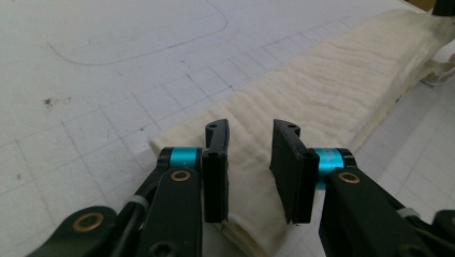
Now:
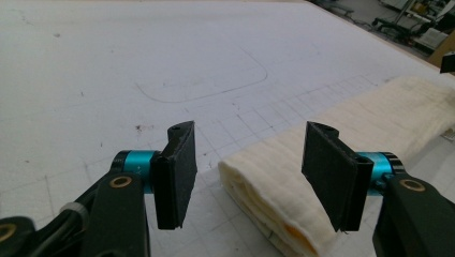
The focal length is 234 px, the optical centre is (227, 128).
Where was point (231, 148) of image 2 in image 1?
[177, 117]
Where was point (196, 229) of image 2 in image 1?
hidden
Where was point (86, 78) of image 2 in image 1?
out of view
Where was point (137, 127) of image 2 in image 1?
[47, 102]
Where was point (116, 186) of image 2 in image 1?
on the gripper
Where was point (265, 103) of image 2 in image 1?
[223, 57]
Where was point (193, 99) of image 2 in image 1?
[129, 58]
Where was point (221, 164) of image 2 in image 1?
[151, 143]
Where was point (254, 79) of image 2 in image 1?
[211, 29]
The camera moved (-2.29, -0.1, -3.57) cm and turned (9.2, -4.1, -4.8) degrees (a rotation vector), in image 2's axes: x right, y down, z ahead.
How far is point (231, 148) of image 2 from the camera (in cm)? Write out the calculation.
Same point in image 1: (177, 117)
Lens distortion: small
Without the rotation = (177, 117) rotated by (-9.2, 4.1, 4.8) degrees = (194, 151)
Shift in x = 194 - 231 = -37 px
Pixels from centre = 194 - 227 = -33 px
Depth = (focal length * move right - pixels from centre * move ahead) / shift = (234 * (-2.29) - (-33) * (-3.57)) / (-37) = (-535.86 - 117.81) / (-37) = -653.67 / (-37) = 17.7 cm
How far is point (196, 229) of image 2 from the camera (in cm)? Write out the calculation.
Same point in image 1: hidden, so can't triangulate
Depth by eye: about 12.8 cm
